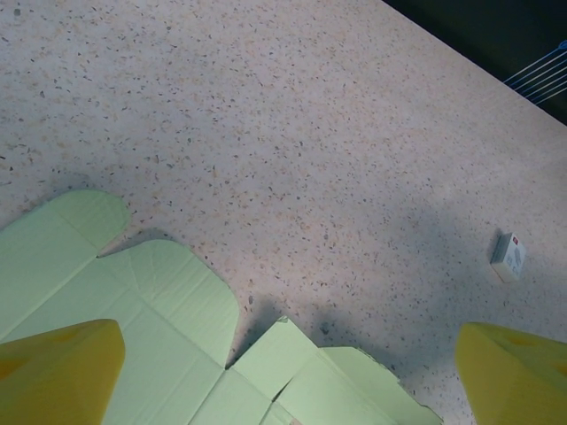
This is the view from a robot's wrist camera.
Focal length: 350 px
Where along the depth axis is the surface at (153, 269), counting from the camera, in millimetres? 207 mm
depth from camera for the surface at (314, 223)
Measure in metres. 0.282 m
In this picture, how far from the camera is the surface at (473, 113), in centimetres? 49.3 cm
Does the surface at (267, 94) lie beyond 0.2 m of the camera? Yes
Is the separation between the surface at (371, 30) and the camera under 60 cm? Yes
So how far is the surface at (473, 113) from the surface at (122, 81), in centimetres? 46.6 cm
